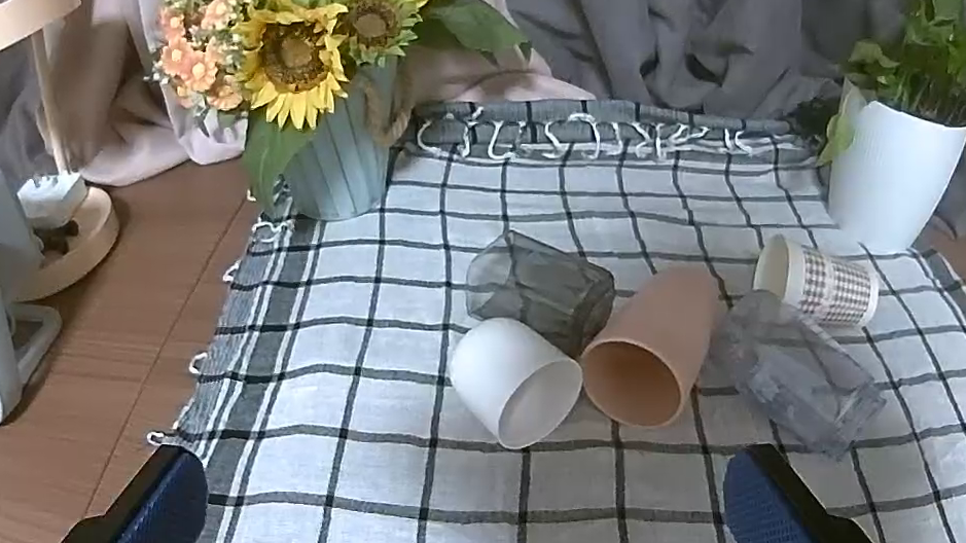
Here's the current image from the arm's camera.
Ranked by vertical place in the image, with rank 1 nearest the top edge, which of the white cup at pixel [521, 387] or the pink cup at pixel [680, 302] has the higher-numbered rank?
The white cup.
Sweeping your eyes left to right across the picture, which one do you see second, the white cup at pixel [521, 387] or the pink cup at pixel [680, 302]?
The pink cup.
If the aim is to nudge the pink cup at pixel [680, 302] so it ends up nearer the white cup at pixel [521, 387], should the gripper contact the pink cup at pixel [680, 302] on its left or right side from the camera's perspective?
Right.
